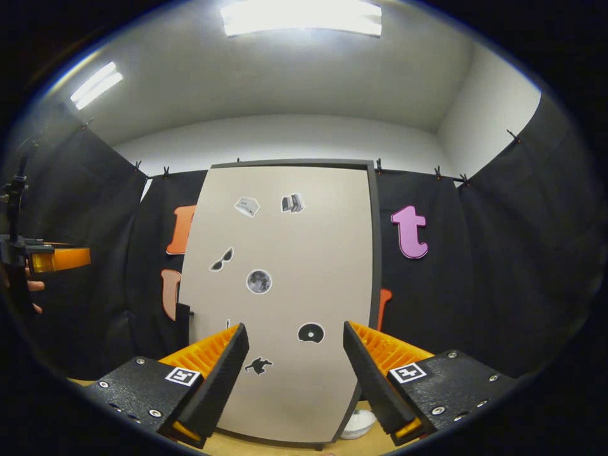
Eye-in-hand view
[INFO] depth of the tall beige sticker-dotted cabinet door seen at x=291, y=285: 37 cm
[INFO] depth of the spot at x=325, y=130: 167 cm
[INFO] depth of the spot at x=159, y=110: 135 cm
